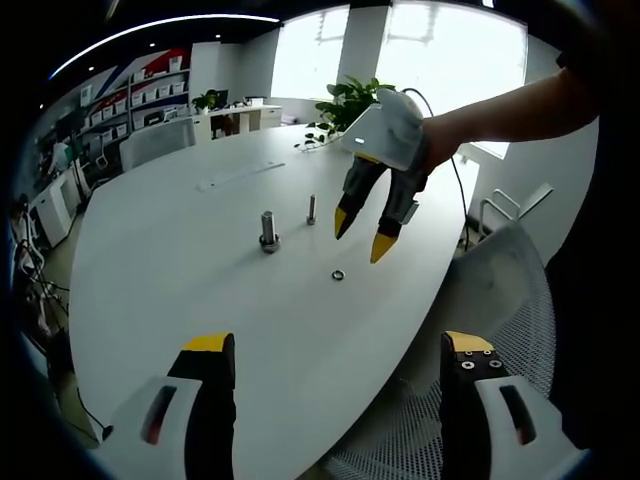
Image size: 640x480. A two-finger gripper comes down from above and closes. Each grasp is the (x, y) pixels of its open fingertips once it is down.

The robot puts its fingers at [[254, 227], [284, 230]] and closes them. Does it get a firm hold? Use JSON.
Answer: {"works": true}

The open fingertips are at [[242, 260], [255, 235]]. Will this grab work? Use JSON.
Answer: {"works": false, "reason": "misses"}

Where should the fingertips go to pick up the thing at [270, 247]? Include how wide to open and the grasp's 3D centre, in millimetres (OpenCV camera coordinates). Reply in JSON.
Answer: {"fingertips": [[255, 232], [281, 228]], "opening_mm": 43, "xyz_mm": [-100, -24, 326]}

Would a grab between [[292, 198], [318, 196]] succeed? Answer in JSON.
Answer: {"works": false, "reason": "misses"}

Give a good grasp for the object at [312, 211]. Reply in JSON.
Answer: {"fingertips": [[303, 203], [322, 216]]}

